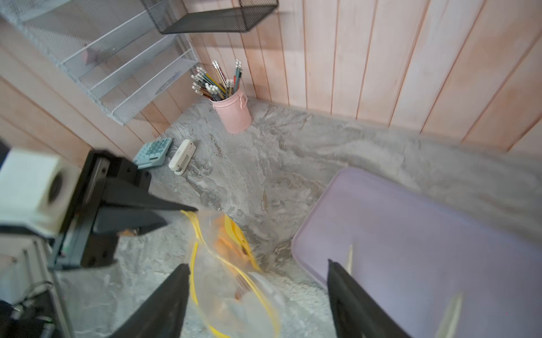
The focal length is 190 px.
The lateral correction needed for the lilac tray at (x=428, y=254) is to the right.
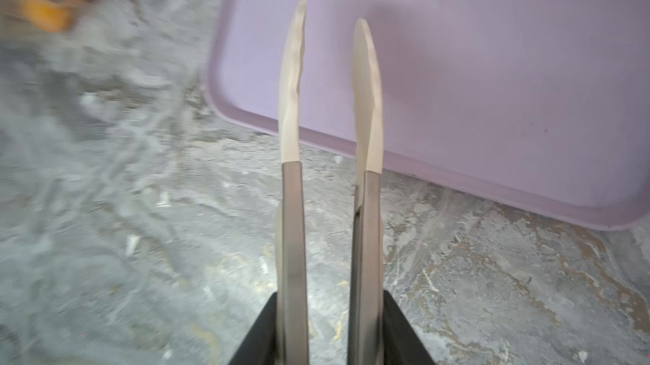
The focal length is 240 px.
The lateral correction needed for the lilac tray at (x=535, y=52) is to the right.
